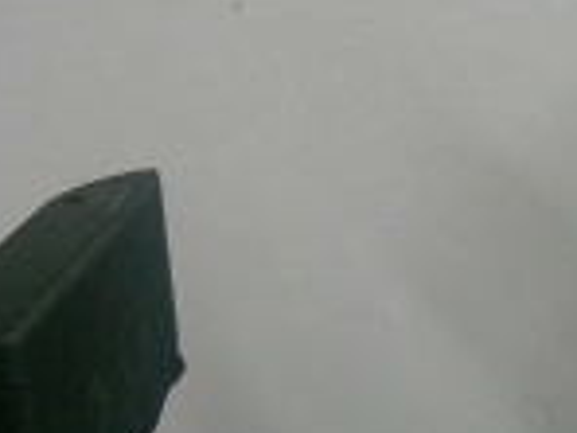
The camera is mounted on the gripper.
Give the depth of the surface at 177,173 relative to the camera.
6.9 inches

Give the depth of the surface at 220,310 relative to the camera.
6.3 inches

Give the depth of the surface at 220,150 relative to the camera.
6.9 inches

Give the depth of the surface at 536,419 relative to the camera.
5.0 inches

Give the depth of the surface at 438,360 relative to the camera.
5.4 inches

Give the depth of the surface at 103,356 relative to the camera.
3.4 inches

